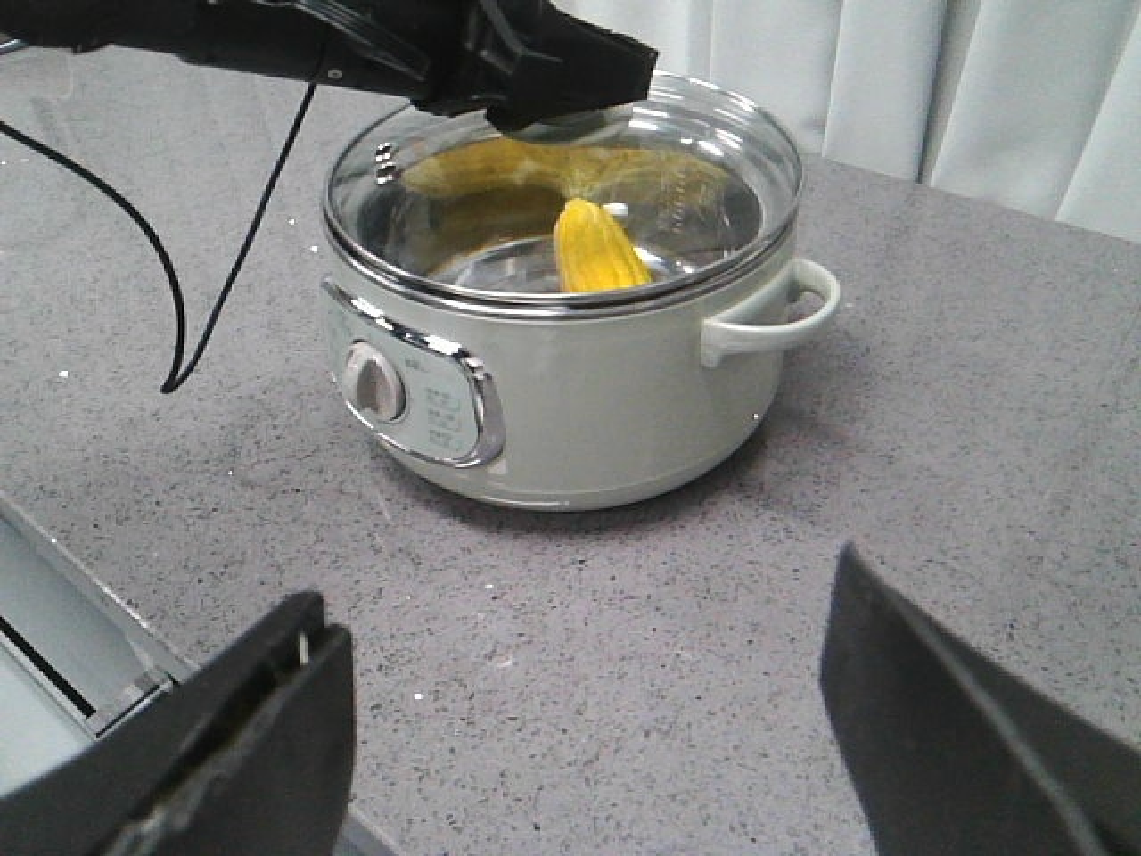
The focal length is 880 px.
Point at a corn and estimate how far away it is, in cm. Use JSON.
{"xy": [596, 257], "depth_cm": 46.6}
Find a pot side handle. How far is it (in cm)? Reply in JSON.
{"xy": [722, 337], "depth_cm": 37.4}
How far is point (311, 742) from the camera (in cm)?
10.2
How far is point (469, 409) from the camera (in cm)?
38.4
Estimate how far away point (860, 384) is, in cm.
53.3
